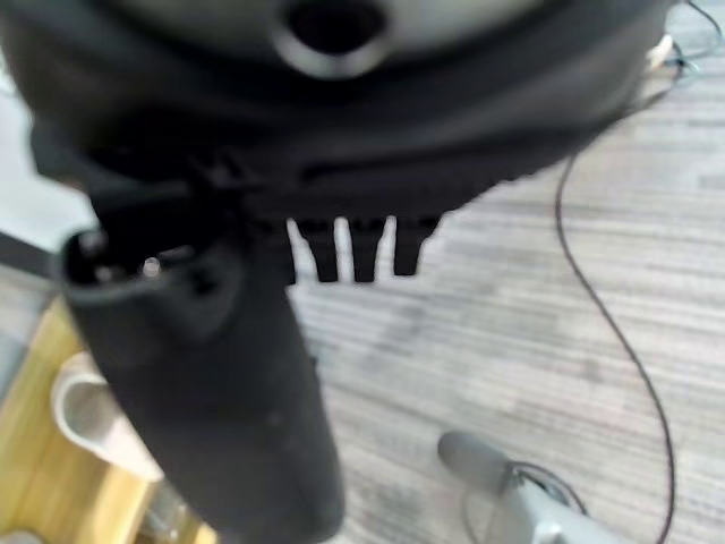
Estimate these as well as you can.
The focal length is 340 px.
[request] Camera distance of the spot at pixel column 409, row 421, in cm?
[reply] 59.6 centimeters.
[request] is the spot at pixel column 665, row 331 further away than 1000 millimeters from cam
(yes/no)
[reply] No.
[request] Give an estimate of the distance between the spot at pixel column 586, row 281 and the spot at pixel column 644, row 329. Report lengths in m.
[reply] 0.103 meters.
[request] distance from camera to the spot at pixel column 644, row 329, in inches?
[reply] 20.1 inches.
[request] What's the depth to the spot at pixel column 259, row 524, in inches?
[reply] 3.5 inches.
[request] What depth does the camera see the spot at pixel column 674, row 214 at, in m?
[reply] 0.538 meters.
